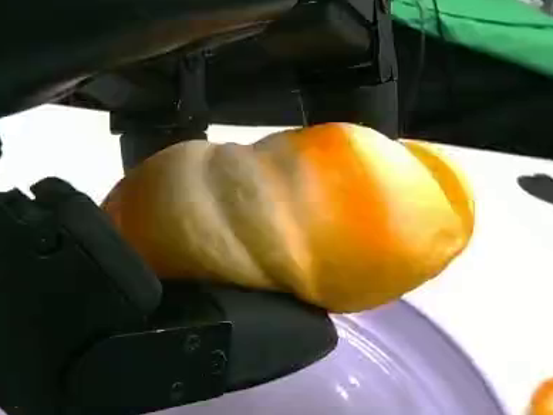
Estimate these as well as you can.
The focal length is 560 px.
**distance camera point (475, 191)
Use centimetres. Just the number.**
46.8

**is point (488, 131) behind point (252, 240) depth-wise**
Yes

**Order point (491, 215) and point (550, 327) by distance to the camera: which is closest?**
point (550, 327)

**Give the depth of point (235, 412) relative to the camera. Use centimetres. Just the number.**
22.1

**What's the distance to point (97, 171) from the camera position (centimetres)? Just the number.**
38.0

